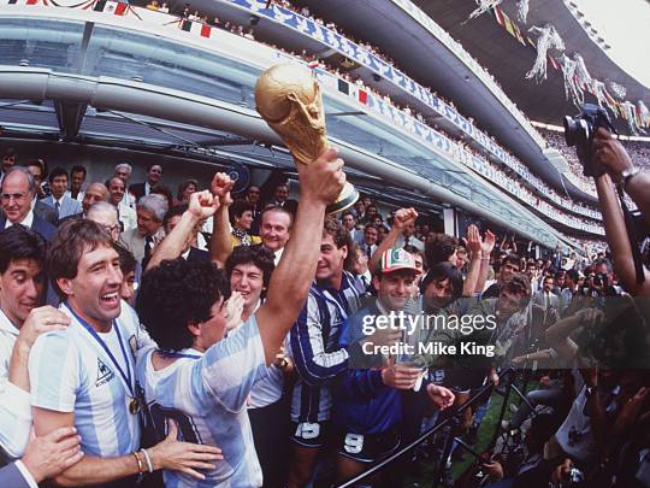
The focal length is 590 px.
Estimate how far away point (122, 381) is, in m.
1.608
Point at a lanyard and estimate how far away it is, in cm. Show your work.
Pixel: (108, 351)
Endpoints: (66, 304), (134, 397)
Size in the image = √((134 - 66)² + (397 - 304)²) = 115 px
Physical size ≈ 31.4 cm
Distance = focal length × physical size / size in the image = 590 × 31.4 / 115 = 161.1 cm
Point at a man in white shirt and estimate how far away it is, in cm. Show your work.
Pixel: (11, 335)
Endpoints: (1, 446), (21, 227)
Size in the image = √((21 - 1)² + (446 - 227)²) = 220 px
Physical size ≈ 59.3 cm
Distance = focal length × physical size / size in the image = 590 × 59.3 / 220 = 159.0 cm
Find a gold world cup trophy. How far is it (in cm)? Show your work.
Pixel: (297, 117)
Endpoints: (272, 66), (346, 209)
Size in the image = √((346 - 272)² + (209 - 66)²) = 161 px
Physical size ≈ 35.1 cm
Distance = focal length × physical size / size in the image = 590 × 35.1 / 161 = 128.6 cm
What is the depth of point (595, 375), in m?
1.906
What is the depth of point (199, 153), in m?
2.022
